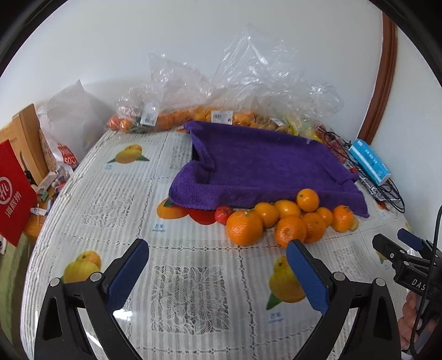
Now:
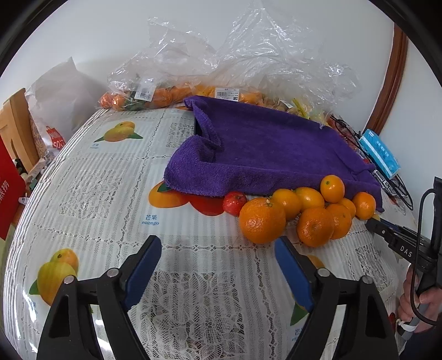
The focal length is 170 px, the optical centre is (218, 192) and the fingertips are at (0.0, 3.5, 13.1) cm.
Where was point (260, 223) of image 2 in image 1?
[240, 229]
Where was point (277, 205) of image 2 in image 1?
[254, 215]
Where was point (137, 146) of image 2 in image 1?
[145, 168]
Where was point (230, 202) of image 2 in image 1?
[219, 214]
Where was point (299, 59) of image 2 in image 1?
[284, 82]
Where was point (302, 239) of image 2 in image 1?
[279, 242]
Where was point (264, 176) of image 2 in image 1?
[246, 193]
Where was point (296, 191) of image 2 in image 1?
[276, 203]
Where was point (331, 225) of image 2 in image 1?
[303, 230]
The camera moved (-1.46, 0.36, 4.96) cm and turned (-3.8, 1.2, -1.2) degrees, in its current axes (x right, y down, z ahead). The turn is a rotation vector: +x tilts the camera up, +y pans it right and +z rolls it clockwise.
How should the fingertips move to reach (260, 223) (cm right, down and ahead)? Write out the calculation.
Match in image 1: (240, 229)
Lens distortion: small
Without the rotation = (240, 229) rotated by (3.8, -1.2, 1.2) degrees = (235, 218)
Parallax in x = 235 - 260 = -25 px
Pixels from centre = 235 - 218 = 17 px
Depth = (focal length * move right - pixels from centre * move ahead) / parallax = (170 * (-1.46) - 17 * 4.96) / (-25) = (-248.2 - 84.32) / (-25) = -332.52 / (-25) = 13.3 cm
Right of the camera = (x - centre x) * depth / focal length = (260 - 218) * 13.3 / 170 = 3.3 cm
Down from the camera = (y - centre y) * depth / focal length = (223 - 192) * 13.3 / 170 = 2.4 cm
Offset = (right, down, depth) - fingertips = (3.3, 2.4, 13.3) - (0.0, 3.5, 13.1) = (3.3, -1.1, 0.2) cm
Between the fingers? maybe
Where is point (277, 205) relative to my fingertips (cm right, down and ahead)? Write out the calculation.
Match in image 1: (254, 215)
Lens distortion: small
Without the rotation = (254, 215) rotated by (3.8, -1.2, 1.2) degrees = (250, 204)
Parallax in x = 250 - 277 = -27 px
Pixels from centre = 250 - 218 = 32 px
Depth = (focal length * move right - pixels from centre * move ahead) / parallax = (170 * (-1.46) - 32 * 4.96) / (-27) = (-248.2 - 158.72) / (-27) = -406.92 / (-27) = 15.1 cm
Right of the camera ≈ 5.5 cm
Down from the camera ≈ 1.2 cm
Offset = (right, down, depth) - fingertips = (5.5, 1.2, 15.1) - (0.0, 3.5, 13.1) = (5.5, -2.3, 2.0) cm
Between the fingers? no
